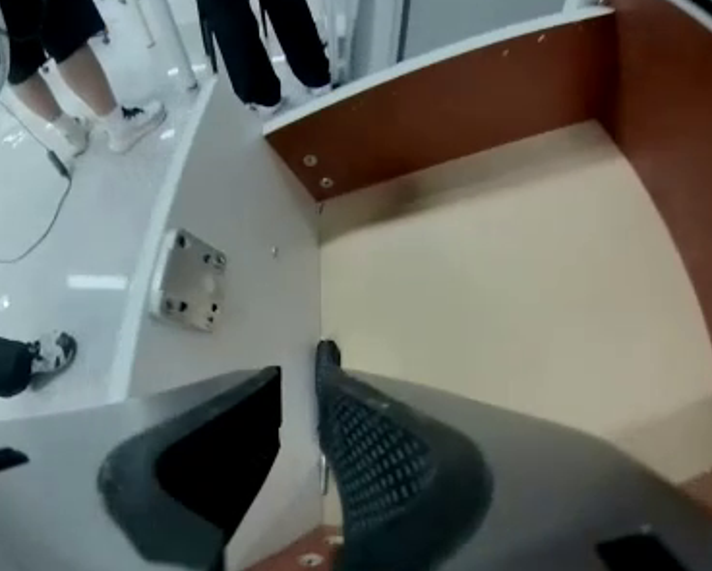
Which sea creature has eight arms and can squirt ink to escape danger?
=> The octopus has eight arms and can squirt ink.
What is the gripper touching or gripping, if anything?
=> The white side panel
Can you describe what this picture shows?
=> A gripper with dark fingers is at the white side panel of an open, box-like piece with reddish-brown sides and a cream base, while people stand on a shiny pale floor nearby.
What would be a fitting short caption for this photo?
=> A gripper reaches the edge of an open drawer-like box as people stand nearby.
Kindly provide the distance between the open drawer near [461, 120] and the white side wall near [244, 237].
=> 183 millimeters
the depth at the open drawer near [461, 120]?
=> 201 millimeters
